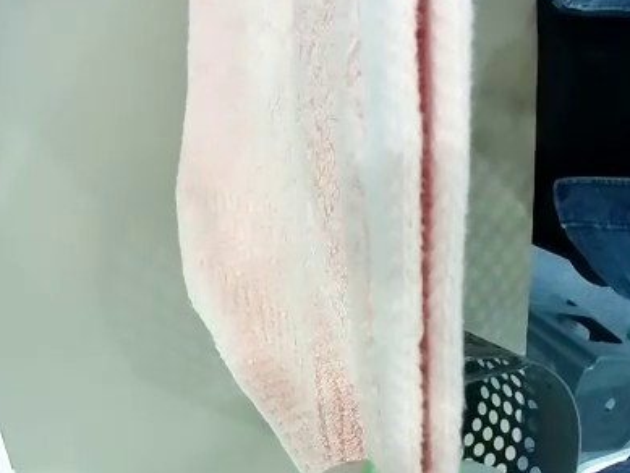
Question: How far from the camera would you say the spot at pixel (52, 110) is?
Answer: In this image, the depth of the spot at pixel (52, 110) is roughly 19.5 in.

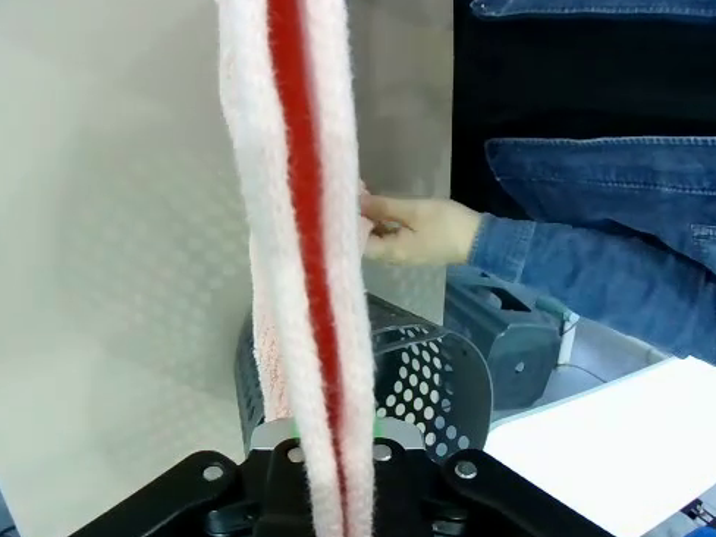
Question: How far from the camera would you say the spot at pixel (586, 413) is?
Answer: In this image, the depth of the spot at pixel (586, 413) is roughly 35.1 in.

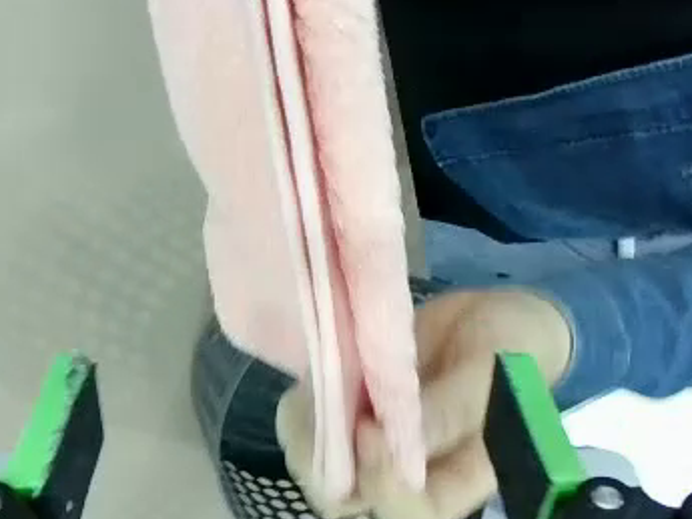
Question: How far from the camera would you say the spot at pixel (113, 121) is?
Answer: In this image, the depth of the spot at pixel (113, 121) is roughly 24.1 in.

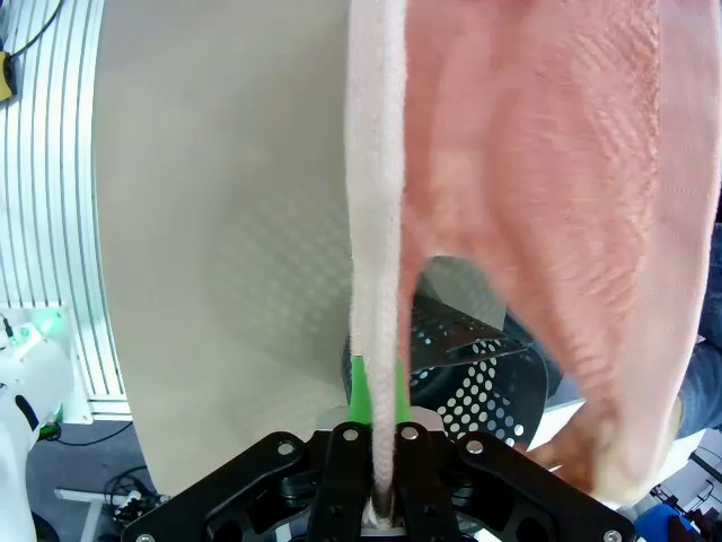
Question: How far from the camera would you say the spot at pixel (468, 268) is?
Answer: In this image, the depth of the spot at pixel (468, 268) is roughly 23.4 in.

